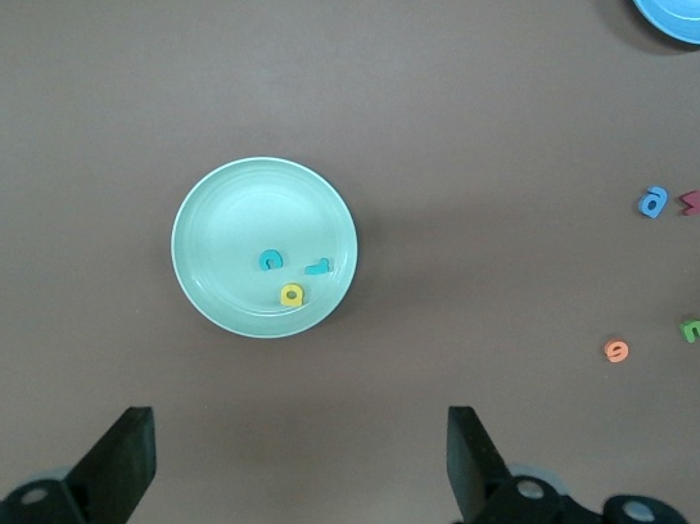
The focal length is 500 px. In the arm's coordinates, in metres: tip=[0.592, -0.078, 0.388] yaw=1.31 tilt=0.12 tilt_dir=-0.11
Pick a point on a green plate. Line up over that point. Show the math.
Green plate: at (257, 204)
Spot straight below the gripper: (318, 212)
Gap right in the image ≈ -0.066 m
Gap up in the image ≈ 0.009 m
Image right, in the arm's axes = (cos(yaw), sin(yaw)) = (cos(1.31), sin(1.31)) = (0.258, 0.966)
Image up, in the arm's axes = (-sin(yaw), cos(yaw)) = (-0.966, 0.258)
Move = gap right × image right + gap up × image up = -0.066 × (0.258, 0.966) + 0.009 × (-0.966, 0.258) = (-0.026, -0.061) m
Target = tip + move = (0.592, -0.078) + (-0.026, -0.061) = (0.566, -0.139) m
Length of the move = √((-0.026)² + (-0.061)²) = 0.066 m
Lined up before the move (within 0.02 m)? 0.066 ≥ 0.02, so no
